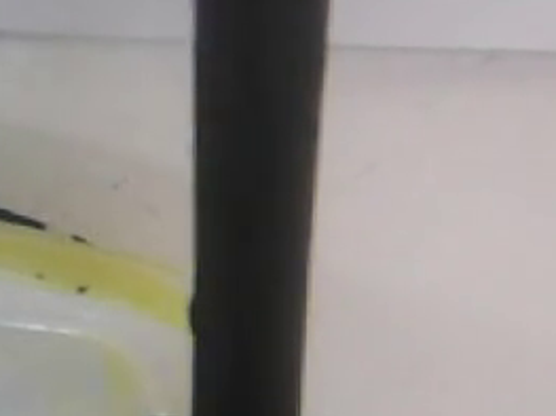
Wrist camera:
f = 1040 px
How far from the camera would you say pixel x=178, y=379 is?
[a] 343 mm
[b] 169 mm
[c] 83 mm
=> b
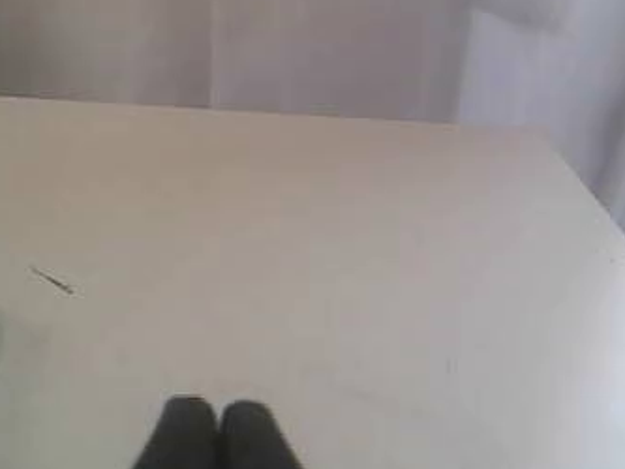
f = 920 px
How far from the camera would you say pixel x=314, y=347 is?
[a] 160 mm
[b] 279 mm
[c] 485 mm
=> c
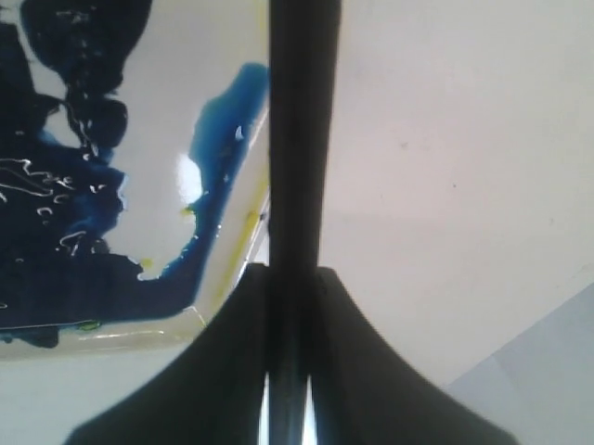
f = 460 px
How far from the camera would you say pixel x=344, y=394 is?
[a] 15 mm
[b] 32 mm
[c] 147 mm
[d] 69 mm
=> d
